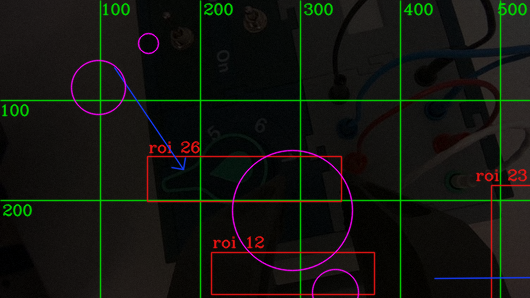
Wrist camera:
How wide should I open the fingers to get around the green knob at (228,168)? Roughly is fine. ~0.02 m.
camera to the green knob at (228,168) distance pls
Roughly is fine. ~0.18 m.
